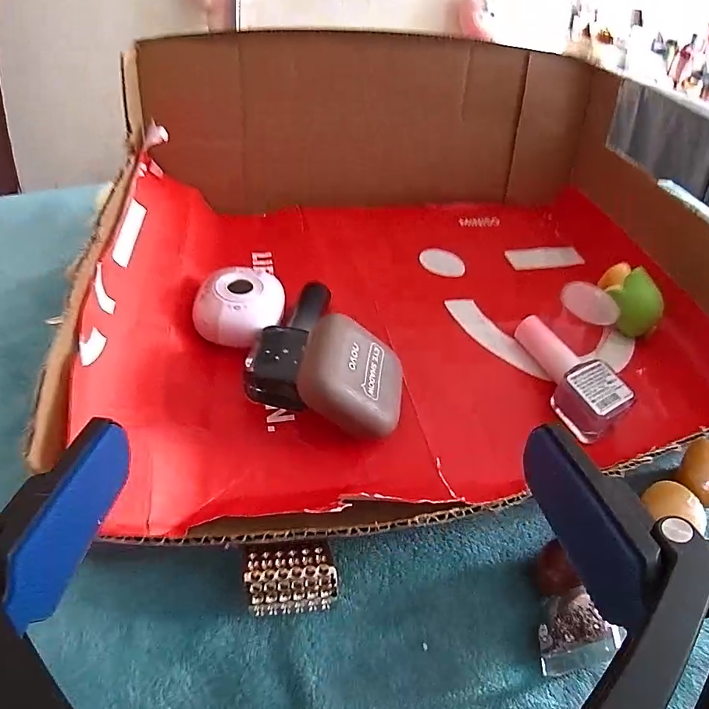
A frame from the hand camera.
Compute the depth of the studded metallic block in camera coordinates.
13.6cm.

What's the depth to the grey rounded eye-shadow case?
19.2cm.

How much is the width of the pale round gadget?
4.6cm.

